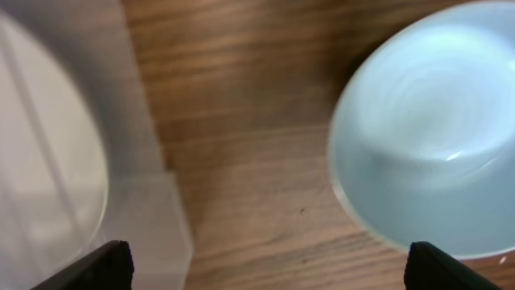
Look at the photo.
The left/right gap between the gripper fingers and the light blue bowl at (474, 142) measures 116 millimetres right.
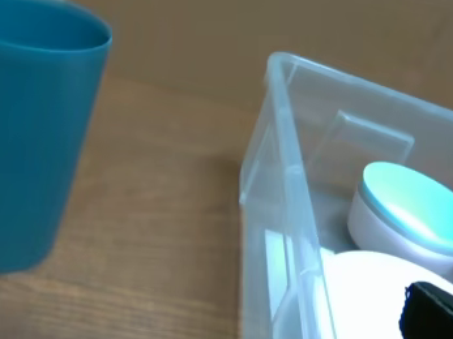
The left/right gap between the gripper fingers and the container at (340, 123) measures 152 millimetres right.
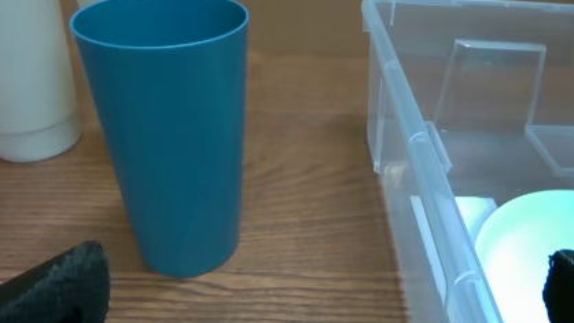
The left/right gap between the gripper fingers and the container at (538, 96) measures 215 millimetres right.
